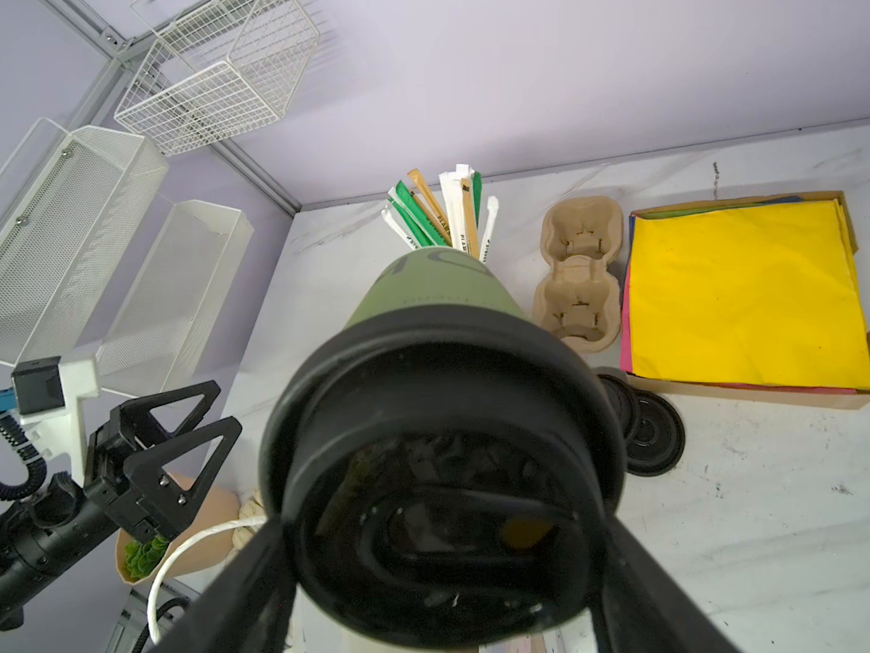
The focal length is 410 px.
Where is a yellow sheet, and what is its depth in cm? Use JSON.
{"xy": [743, 282], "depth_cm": 44.2}
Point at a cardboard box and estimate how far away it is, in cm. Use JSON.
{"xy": [788, 396], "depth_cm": 39.8}
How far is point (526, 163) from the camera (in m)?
0.714
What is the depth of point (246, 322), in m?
0.874
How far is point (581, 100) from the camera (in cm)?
58.4
